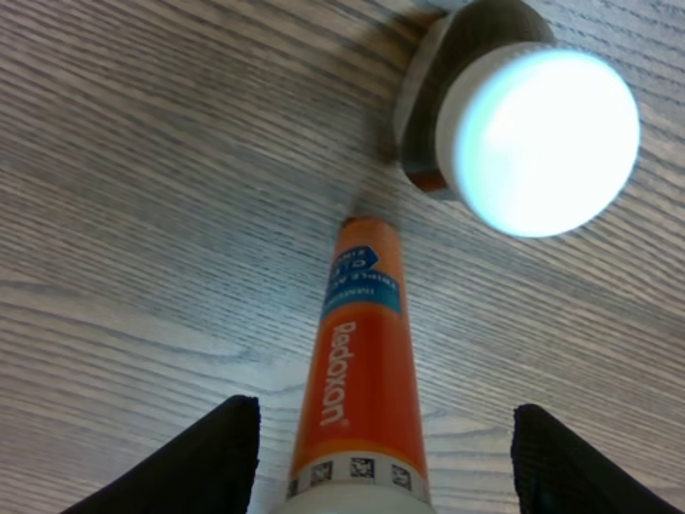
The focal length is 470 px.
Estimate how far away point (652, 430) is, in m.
0.241
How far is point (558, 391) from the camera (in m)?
0.230
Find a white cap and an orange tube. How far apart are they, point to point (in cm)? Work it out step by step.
White cap: pixel (540, 113), depth ≈ 6.6 cm
Orange tube: pixel (358, 434), depth ≈ 8.3 cm
Difference in the image plane ≈ 5.9 cm
Depth difference = 8.3 − 6.6 = 1.7 cm
Total distance = √(difference in the image plane² + depth difference²) = √(5.9² + 1.7²) = 6.1 cm
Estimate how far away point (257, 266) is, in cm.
19.9
